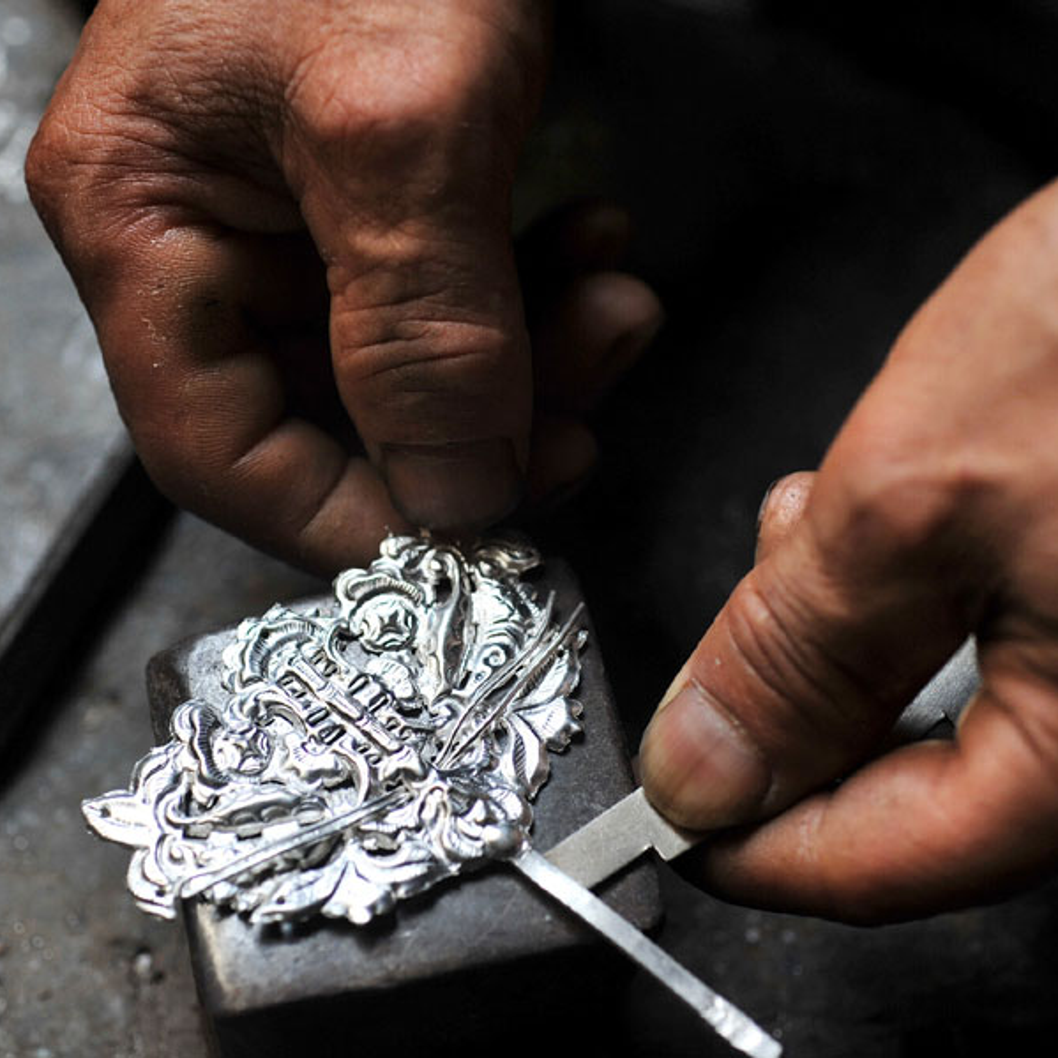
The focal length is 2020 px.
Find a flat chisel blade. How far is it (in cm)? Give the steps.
Position in the image: (673, 841)
Edges: (557, 866), (977, 679)
Apparent size = √((977 - 557)² + (866 - 679)²) = 460 px
Physical size ≈ 5.3 cm
Distance = focal length · physical size / apparent size = 2020 · 5.3 / 460 = 23.3 cm
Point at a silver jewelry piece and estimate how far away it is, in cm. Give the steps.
Position in the image: (359, 742)
Edges: (129, 887), (578, 612)
Apparent size = √((578 - 129)² + (887 - 612)²) = 527 px
Physical size ≈ 6.2 cm
Distance = focal length · physical size / apparent size = 2020 · 6.2 / 527 = 23.8 cm
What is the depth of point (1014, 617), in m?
0.211
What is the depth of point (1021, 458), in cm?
20.3
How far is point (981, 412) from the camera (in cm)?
20.5
